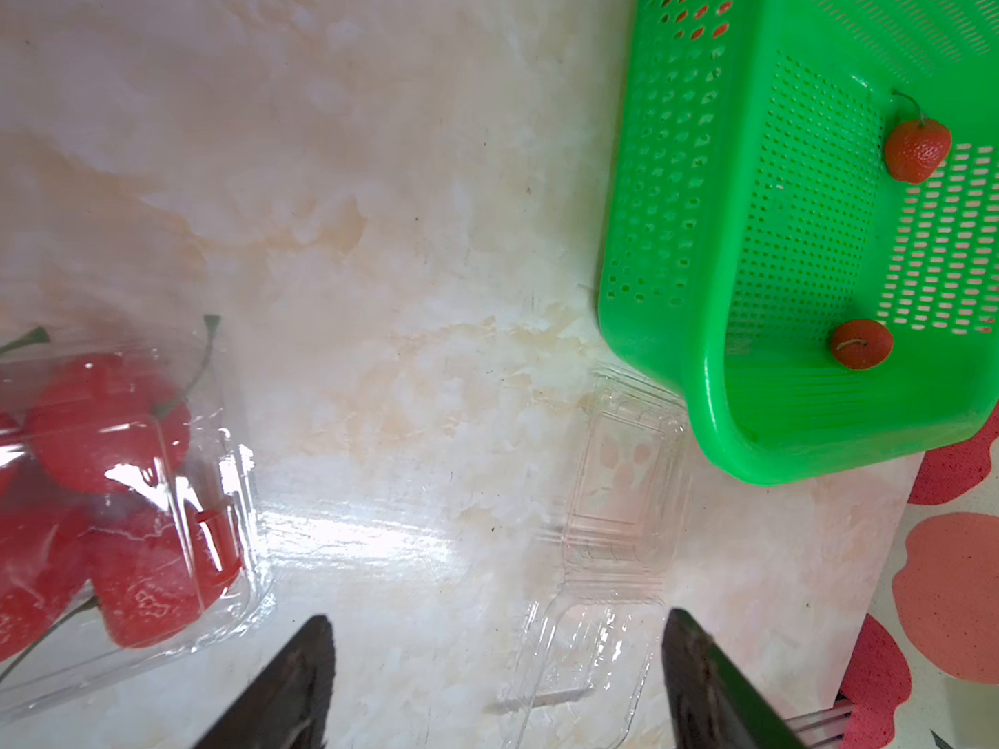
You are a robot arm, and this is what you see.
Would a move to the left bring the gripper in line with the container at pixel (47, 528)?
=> yes
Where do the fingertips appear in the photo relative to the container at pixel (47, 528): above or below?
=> below
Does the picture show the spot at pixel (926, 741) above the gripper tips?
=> no
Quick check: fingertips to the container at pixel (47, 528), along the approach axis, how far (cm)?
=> 3.4 cm
